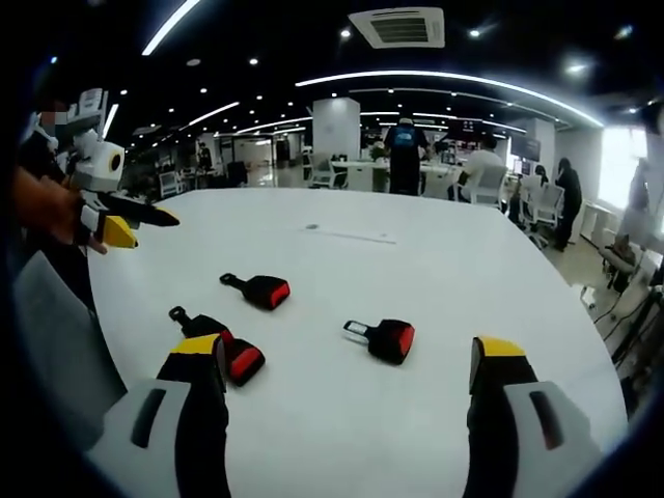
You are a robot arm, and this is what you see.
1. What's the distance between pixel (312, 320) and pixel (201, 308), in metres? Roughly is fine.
About 0.20 m.
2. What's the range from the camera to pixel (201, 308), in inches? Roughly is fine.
About 13 in.
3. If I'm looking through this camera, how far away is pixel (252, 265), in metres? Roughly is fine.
About 0.48 m.
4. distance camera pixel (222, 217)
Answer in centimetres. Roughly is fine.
About 85 cm.
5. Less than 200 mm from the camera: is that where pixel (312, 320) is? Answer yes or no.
No.
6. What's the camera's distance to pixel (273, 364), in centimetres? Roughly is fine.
About 24 cm.
